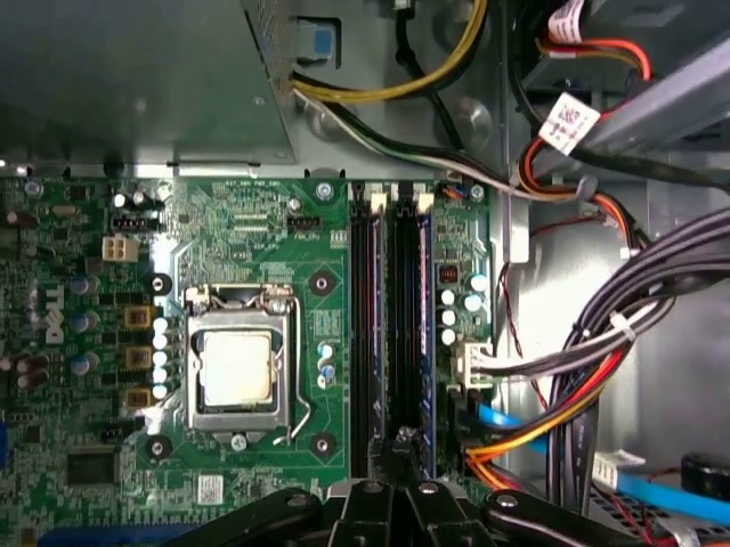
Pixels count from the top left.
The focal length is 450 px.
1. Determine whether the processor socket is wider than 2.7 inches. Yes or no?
No.
